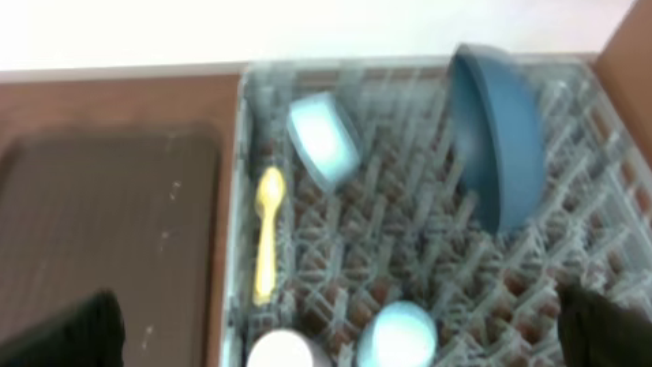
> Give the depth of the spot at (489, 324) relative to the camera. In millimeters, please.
Around 497 mm
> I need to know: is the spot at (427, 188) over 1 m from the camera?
No
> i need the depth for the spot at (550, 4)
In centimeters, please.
Around 68.0 cm
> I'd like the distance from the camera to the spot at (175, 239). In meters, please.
Around 0.562 m
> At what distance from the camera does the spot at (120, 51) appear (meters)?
Around 0.700 m
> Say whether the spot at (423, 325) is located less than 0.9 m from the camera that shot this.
Yes
